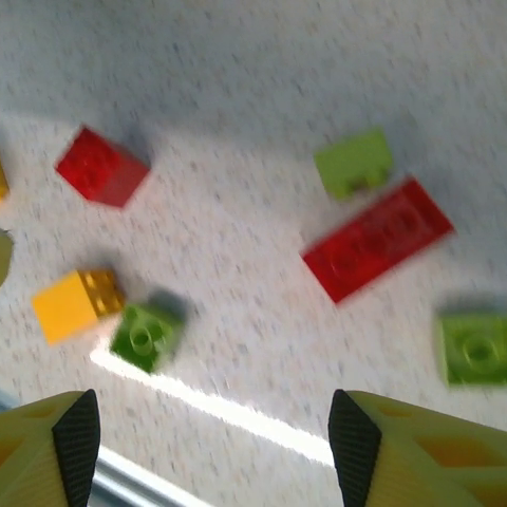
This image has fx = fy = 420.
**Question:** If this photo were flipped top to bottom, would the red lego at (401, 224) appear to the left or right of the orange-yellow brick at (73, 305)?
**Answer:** right

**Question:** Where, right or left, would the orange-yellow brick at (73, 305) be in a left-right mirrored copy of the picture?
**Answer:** right

